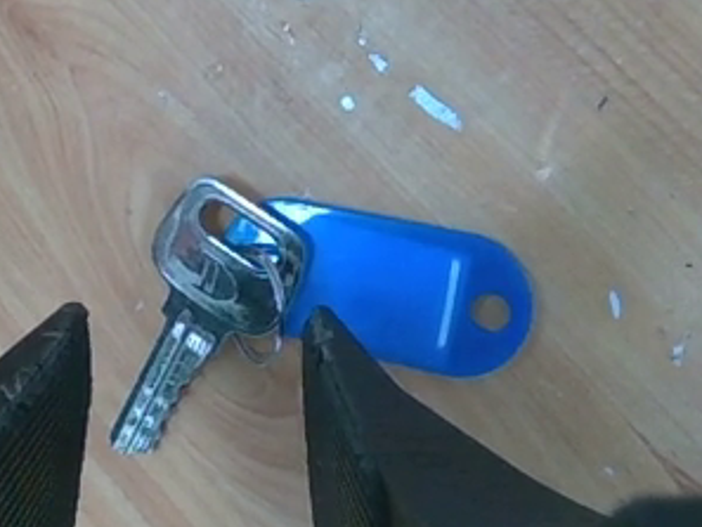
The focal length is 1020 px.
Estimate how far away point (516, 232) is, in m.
0.149
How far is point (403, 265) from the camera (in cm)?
15.3
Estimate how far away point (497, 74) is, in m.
0.147
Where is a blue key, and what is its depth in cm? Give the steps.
Location: (421, 282)
Edges: (305, 273), (529, 318)
Size in pixels = √((529 - 305)² + (318 - 273)²) = 228 px
Real size ≈ 3.4 cm
Distance = focal length × real size / size in pixels = 1020 × 3.4 / 228 = 15.2 cm
